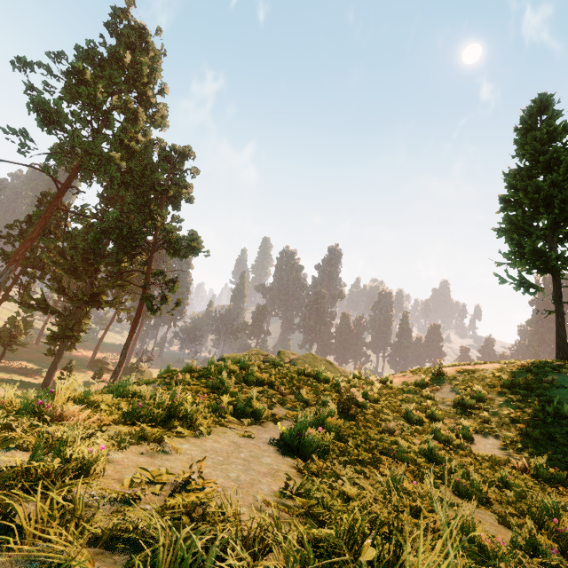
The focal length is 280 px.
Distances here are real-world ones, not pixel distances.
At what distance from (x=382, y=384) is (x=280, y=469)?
37.2 ft

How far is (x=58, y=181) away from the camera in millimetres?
30172

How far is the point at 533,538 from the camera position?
9.15 ft

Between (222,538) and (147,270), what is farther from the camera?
(147,270)

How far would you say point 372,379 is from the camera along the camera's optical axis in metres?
12.9

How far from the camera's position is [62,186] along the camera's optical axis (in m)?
29.7

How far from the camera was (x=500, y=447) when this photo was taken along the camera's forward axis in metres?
7.75

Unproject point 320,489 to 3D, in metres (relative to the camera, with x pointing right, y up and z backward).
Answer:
(0.32, -1.78, -2.46)

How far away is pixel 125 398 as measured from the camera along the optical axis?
17.4ft

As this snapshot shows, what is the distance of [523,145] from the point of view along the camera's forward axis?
17.5 m

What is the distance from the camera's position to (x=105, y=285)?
36.6 m

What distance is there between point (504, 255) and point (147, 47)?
40.5m

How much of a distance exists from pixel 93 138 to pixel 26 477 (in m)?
39.5

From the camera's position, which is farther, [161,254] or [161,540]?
[161,254]

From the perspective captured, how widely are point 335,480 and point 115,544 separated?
212cm

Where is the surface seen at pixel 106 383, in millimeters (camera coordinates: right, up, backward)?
(-31916, -17908, -50938)

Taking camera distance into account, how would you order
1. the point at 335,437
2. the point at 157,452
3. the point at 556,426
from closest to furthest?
the point at 157,452 → the point at 335,437 → the point at 556,426

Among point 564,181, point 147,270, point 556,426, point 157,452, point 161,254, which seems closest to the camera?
point 157,452

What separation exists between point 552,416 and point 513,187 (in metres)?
13.8

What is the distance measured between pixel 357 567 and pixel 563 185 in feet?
66.7

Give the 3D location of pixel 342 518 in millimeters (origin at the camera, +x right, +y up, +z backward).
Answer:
(404, -1631, -1974)

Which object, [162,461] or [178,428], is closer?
[162,461]

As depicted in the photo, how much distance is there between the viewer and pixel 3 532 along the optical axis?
943 mm
